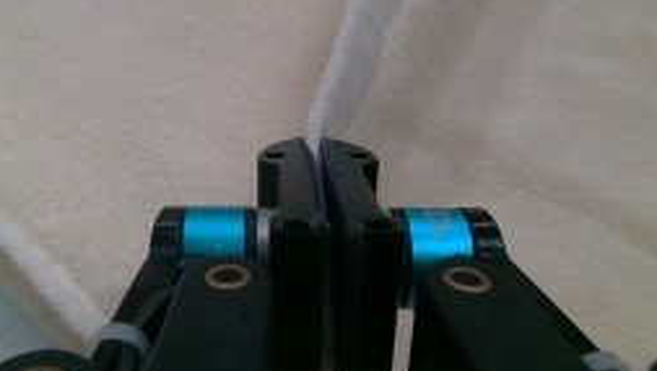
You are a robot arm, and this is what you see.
Would you say point (232, 24) is behind point (263, 250), depth-wise, from the camera's view?
1: No
2: Yes
Answer:
2
am i right that point (541, 278) is further from camera than point (351, 156)
1: No
2: Yes
Answer:
2
Which lies at a shorter distance from the camera: point (305, 255) or point (520, 242)?
1: point (305, 255)
2: point (520, 242)
Answer:
1
Estimate the camera's range to point (505, 154).
1: 177 millimeters
2: 257 millimeters
Answer:
1
What is the distance between point (520, 242) and point (263, 250), measured point to point?
1: 96 millimeters
2: 386 millimeters
3: 48 millimeters
4: 192 millimeters
Answer:
1
Estimate the real-world distance between point (541, 278) and point (351, 156).
1: 73 millimeters
2: 16 millimeters
3: 8 millimeters
4: 34 millimeters
Answer:
1
Determine the distance from point (505, 154) to point (232, 24).
1: 99 millimeters
2: 38 millimeters
3: 62 millimeters
Answer:
1
